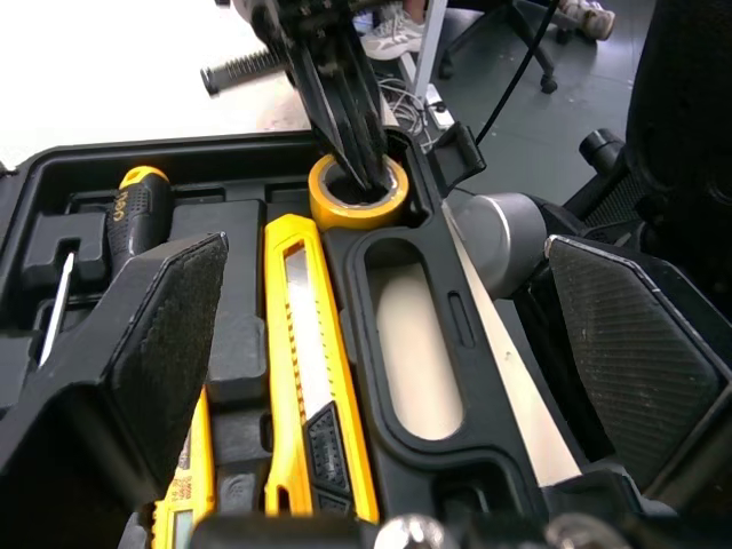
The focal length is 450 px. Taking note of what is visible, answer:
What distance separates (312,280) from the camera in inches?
7.54

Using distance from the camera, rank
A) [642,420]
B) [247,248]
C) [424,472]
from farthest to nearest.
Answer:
[247,248]
[424,472]
[642,420]

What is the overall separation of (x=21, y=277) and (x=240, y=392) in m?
0.108

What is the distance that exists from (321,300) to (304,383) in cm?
3.6

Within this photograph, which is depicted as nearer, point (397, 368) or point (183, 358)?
point (183, 358)

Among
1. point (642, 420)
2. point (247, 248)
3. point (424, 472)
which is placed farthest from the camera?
point (247, 248)

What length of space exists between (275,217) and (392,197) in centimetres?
6.0

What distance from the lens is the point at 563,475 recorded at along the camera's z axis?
0.163 meters

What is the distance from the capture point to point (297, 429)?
15.5cm

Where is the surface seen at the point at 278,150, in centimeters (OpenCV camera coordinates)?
(-4.5, -6.2, 22.6)

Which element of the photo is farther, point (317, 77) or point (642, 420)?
point (317, 77)

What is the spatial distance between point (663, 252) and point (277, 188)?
0.757ft

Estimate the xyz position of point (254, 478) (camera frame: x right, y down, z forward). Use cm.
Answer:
(-3.9, 7.1, 15.1)

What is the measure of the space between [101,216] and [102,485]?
174 millimetres

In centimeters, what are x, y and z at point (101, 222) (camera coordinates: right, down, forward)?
(-12.1, -2.2, 20.0)

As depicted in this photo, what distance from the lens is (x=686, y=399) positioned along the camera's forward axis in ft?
0.199

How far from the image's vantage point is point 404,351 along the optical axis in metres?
0.189

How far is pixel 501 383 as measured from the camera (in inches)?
6.38

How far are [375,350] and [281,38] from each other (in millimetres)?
145

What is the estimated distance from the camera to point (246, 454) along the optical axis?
156 millimetres

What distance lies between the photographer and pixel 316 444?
0.521ft

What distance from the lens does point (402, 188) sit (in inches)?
8.32

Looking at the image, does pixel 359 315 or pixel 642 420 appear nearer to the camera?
pixel 642 420
